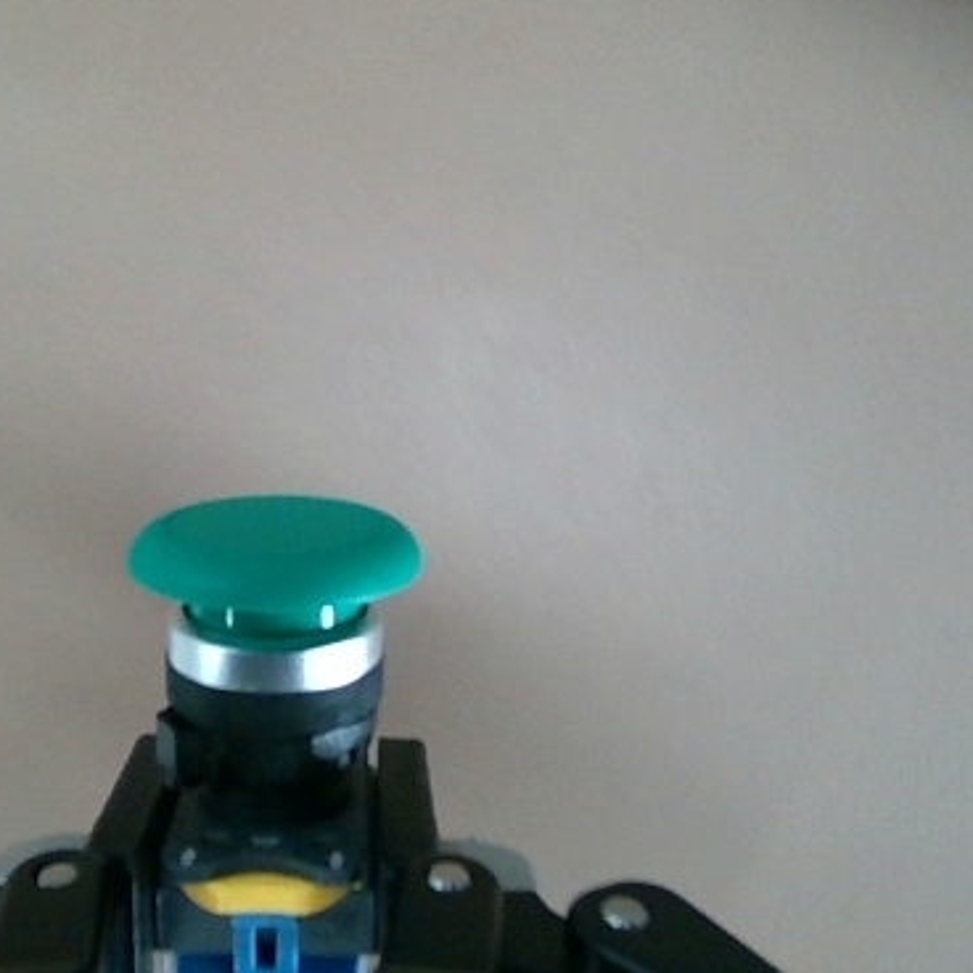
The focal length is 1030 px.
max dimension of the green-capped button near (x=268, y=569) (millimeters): 39
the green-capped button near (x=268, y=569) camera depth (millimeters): 133
